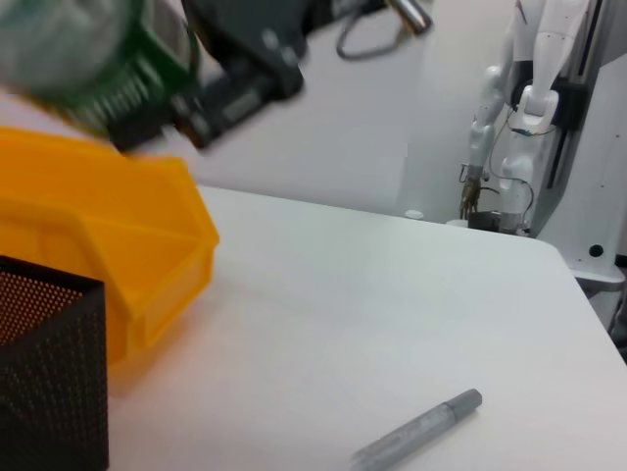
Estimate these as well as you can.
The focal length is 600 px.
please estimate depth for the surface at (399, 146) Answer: About 76.6cm from the camera.
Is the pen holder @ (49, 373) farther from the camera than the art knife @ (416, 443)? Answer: no
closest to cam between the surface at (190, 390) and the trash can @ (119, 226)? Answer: Looks like the surface at (190, 390).
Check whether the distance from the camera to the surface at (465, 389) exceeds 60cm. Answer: no
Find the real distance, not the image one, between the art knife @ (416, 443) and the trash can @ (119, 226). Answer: About 27.9cm apart.
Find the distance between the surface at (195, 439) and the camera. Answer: I'd estimate 34.7cm.
